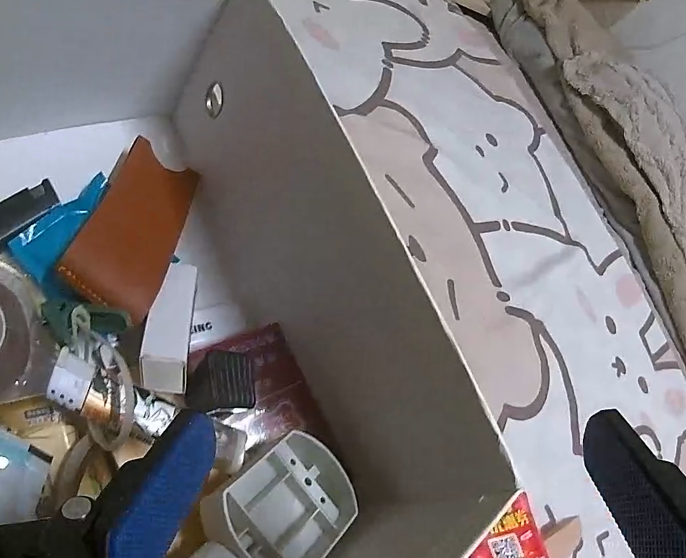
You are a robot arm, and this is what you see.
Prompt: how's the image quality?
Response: It's a bit soft and dimly lit, but the main items are still easy to make out.

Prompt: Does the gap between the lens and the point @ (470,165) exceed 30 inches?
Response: no

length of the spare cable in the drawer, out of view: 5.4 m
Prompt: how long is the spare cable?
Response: 5.4 m

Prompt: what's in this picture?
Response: A wrist or gripper camera view into an open grey-walled box of small odds and ends, sitting next to a fabric with cartoon animals on it.

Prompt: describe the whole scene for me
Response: An open box with plain grey walls fills the left and middle, holding a brown leather-like sleeve, a blue wrapper, a small white box, a roll of tape and other clutter. To the right is a pale surface printed with cartoon animals, with a fuzzy beige blanket in the top corner. Two dark gripper fingers with blue pads reach in from the bottom.

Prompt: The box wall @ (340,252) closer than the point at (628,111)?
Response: yes

